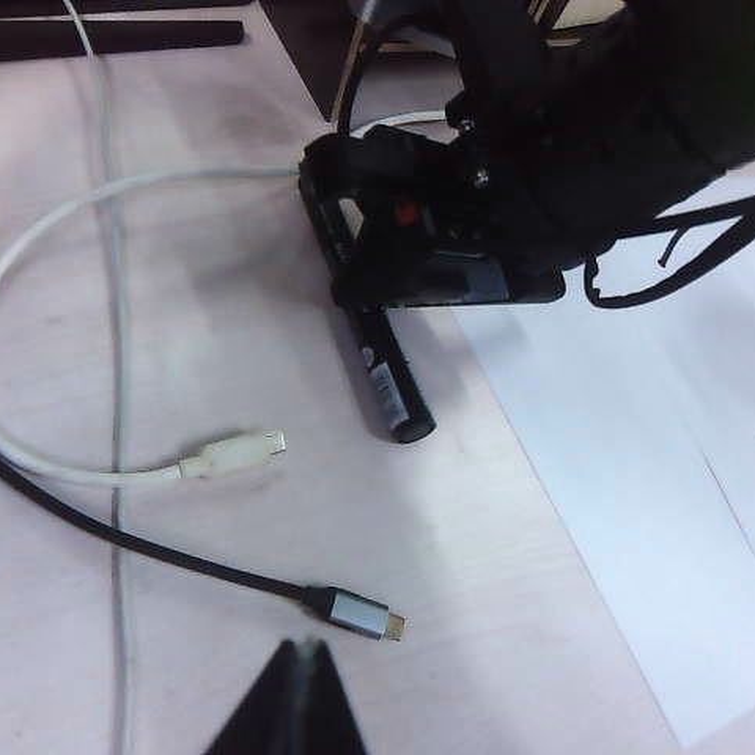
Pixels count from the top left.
To reach the white paper sheet at [680, 521], the hand has to go right.
Relative to the gripper, the marker at [390, 379] is on the right.
The distance from the fingertips to the metal plug at [356, 615] is 155 mm.
The fingertips would come level with the marker at [390, 379] after a forward move of 185 mm.
The gripper's remaining advance to be level with the white paper sheet at [680, 521] is 178 mm.
